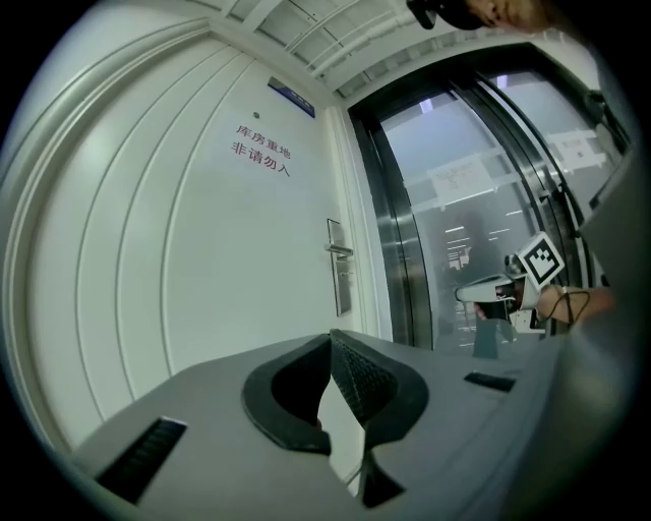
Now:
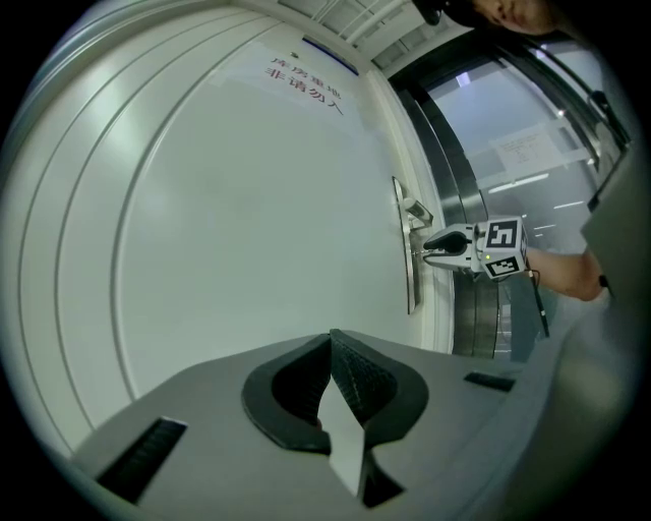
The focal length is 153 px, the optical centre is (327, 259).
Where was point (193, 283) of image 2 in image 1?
[206, 304]
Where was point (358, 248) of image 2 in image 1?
[293, 277]
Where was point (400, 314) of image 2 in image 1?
[331, 316]
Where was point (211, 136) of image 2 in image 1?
[202, 221]
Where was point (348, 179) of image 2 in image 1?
[287, 232]
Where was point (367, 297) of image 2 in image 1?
[300, 306]
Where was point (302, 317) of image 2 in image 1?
[259, 318]
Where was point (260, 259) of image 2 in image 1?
[237, 290]
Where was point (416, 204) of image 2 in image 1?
[332, 246]
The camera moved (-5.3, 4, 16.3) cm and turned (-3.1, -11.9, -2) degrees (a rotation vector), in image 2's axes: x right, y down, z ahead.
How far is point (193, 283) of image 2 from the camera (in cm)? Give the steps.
Match in image 1: (206, 304)
Lens distortion: too large to triangulate
Estimated depth: about 10.2 cm
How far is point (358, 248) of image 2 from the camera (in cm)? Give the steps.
Match in image 1: (293, 277)
Lens distortion: small
Without the rotation = (293, 277) rotated by (3.1, 11.9, 2) degrees = (325, 268)
Shift in x = 325 - 358 = -33 px
Pixels from centre = 325 - 327 = -2 px
Depth = (focal length * move right - pixels from centre * move ahead) / shift = (153 * (-5.3) - (-2) * 16.3) / (-33) = (-810.9 - (-32.6)) / (-33) = -778.3 / (-33) = 23.6 cm
